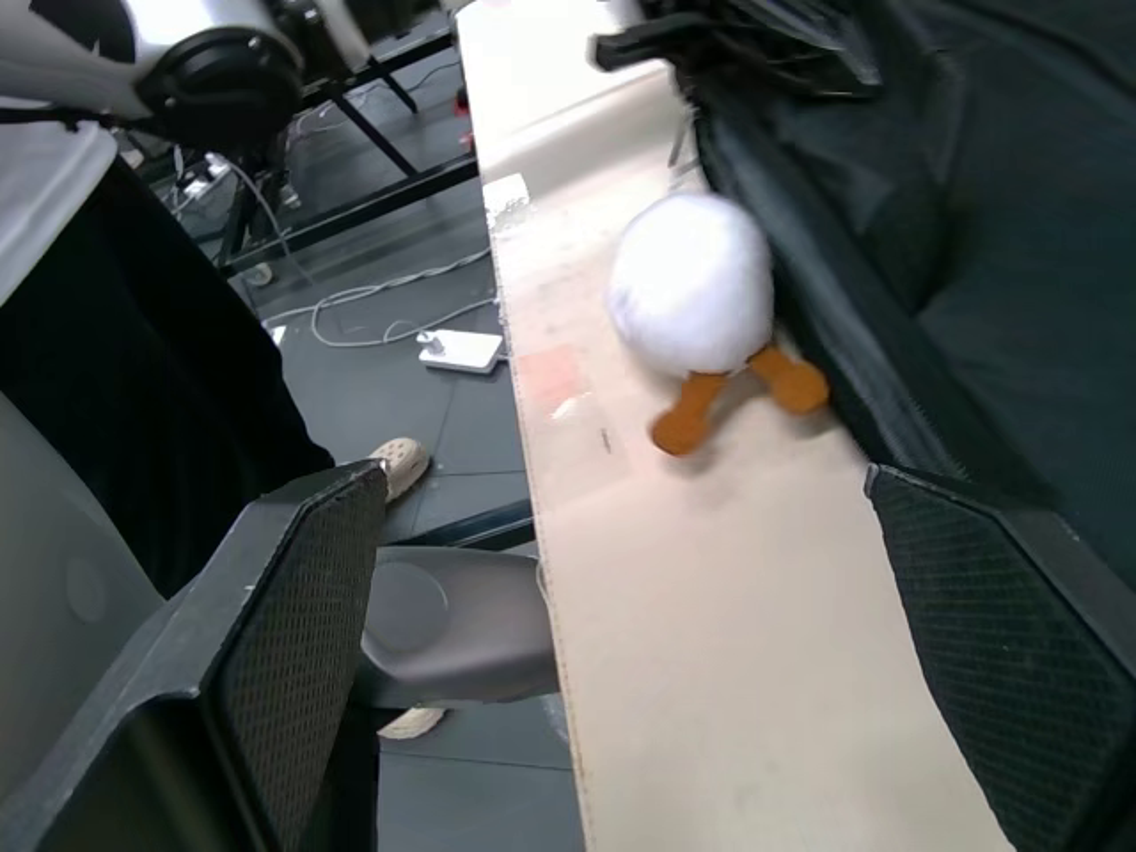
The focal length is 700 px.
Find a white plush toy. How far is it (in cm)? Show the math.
Position in the image: (693, 276)
Endpoints: (627, 342), (770, 293)
Apparent size = sqrt((770 - 627)**2 + (342 - 293)**2) = 151 px
True size ~ 5.4 cm
Depth = focal length * true size / apparent size = 700 * 5.4 / 151 = 25.0 cm
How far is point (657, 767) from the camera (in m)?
0.179
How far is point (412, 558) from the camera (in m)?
0.447
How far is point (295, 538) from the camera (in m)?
0.072
